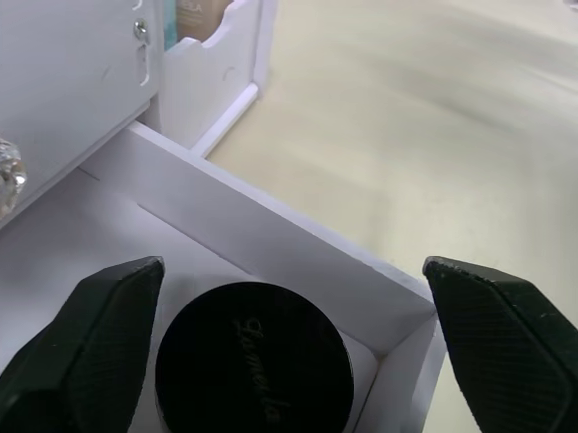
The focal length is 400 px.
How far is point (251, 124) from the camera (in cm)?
25.5
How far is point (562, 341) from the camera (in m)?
0.056
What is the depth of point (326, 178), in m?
0.224
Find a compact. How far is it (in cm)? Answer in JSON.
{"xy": [253, 374], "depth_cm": 8.5}
